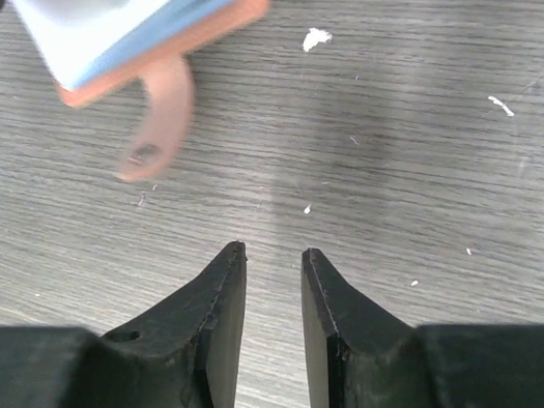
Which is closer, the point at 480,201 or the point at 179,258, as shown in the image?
the point at 480,201

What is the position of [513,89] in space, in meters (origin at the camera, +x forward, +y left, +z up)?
(0.138, -0.076, 0.036)

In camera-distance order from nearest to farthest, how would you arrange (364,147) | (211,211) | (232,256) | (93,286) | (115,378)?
(115,378) → (232,256) → (364,147) → (211,211) → (93,286)

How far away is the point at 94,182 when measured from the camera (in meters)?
0.211

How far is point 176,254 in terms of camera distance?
0.677 ft

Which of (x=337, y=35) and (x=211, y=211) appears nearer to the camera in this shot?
(x=337, y=35)

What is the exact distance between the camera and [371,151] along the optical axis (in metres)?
0.160

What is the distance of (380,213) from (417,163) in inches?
0.91

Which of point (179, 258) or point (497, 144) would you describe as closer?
point (497, 144)

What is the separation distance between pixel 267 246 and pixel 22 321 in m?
0.171

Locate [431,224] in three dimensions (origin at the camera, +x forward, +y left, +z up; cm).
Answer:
(16.0, -5.8, -0.7)

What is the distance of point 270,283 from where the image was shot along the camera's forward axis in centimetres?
19.3

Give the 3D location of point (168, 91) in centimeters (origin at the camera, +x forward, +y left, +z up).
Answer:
(17.7, 4.1, 4.4)

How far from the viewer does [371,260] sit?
0.173 metres

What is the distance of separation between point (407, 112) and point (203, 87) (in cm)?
7.8

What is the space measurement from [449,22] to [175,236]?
0.454ft

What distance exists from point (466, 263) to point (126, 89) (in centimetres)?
15.1

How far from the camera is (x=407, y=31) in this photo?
14.4 centimetres

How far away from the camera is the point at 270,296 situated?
19.5 centimetres

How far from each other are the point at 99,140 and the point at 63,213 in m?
0.048

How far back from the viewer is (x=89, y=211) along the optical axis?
21.7 centimetres

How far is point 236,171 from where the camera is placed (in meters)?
0.182

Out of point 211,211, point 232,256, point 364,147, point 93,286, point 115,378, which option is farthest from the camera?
point 93,286
